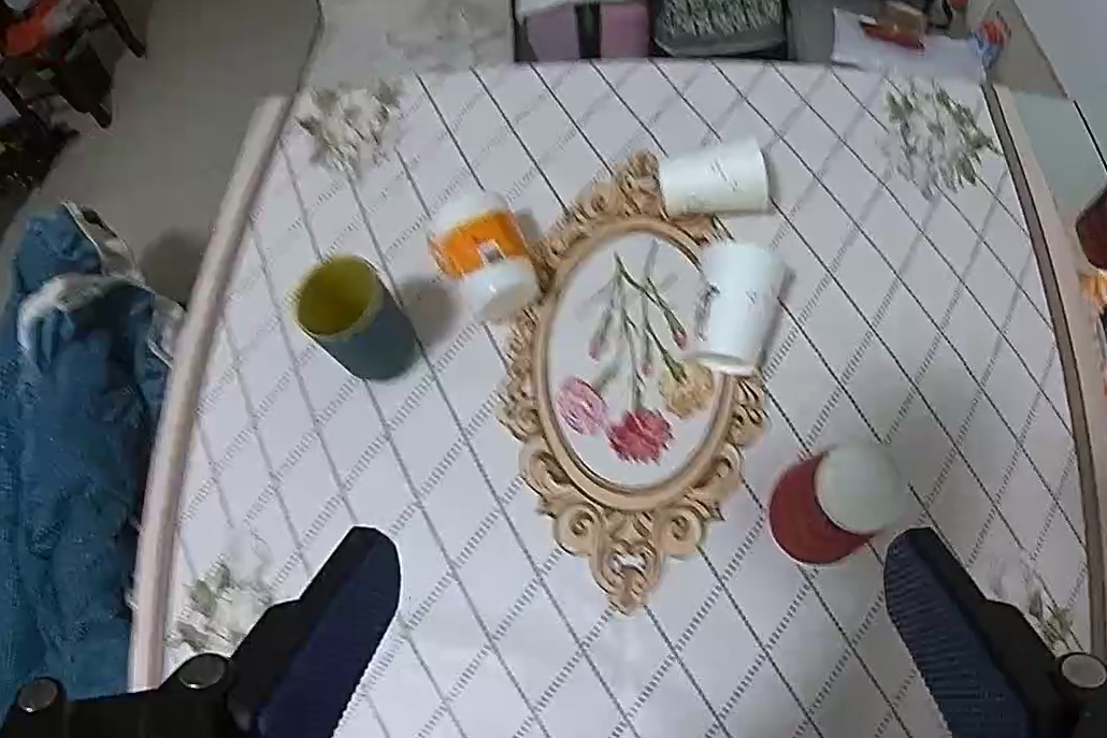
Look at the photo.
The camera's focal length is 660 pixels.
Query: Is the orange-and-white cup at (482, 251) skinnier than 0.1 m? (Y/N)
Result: Y.
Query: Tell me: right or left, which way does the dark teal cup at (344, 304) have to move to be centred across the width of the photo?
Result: right
